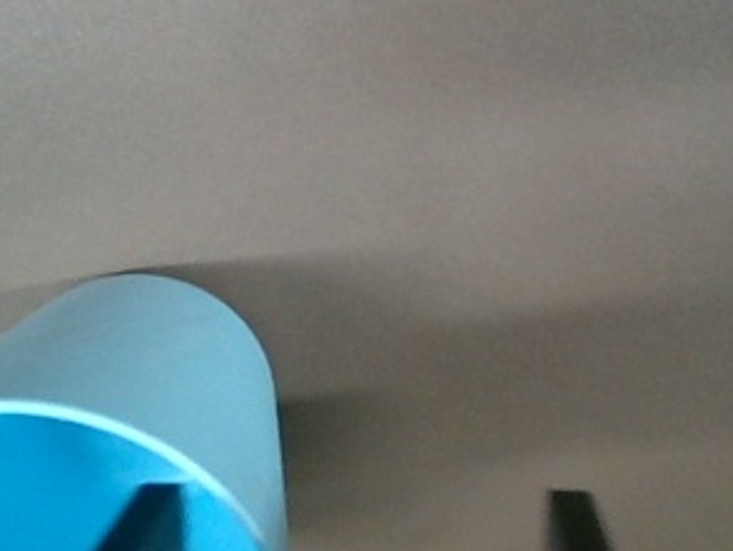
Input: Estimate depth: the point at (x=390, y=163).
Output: It's about 20.7cm away.
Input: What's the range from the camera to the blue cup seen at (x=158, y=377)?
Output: Depth: 15.4cm.
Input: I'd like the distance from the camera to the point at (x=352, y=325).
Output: It's 22.0cm away.
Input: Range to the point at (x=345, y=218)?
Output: About 21.2cm.
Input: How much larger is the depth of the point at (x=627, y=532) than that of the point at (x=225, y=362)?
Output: Close to 5.6cm.
